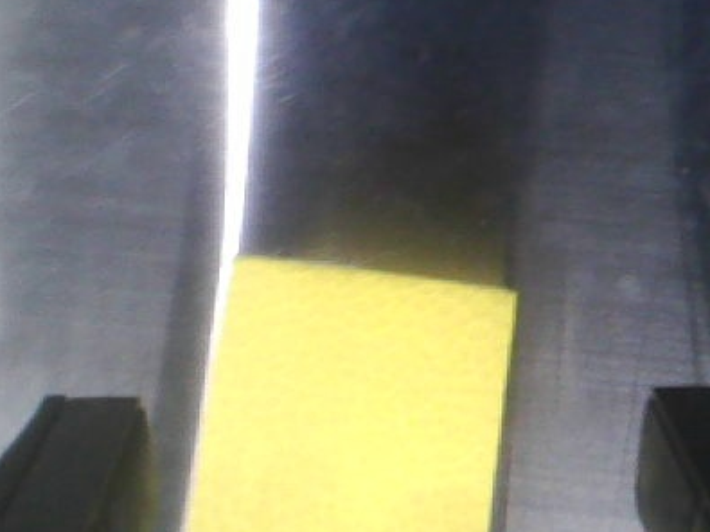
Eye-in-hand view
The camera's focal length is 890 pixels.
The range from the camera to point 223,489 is 16 cm.
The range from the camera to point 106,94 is 25 cm.
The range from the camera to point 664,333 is 23 cm.
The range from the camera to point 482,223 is 23 cm.
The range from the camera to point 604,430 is 23 cm.
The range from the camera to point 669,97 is 23 cm.
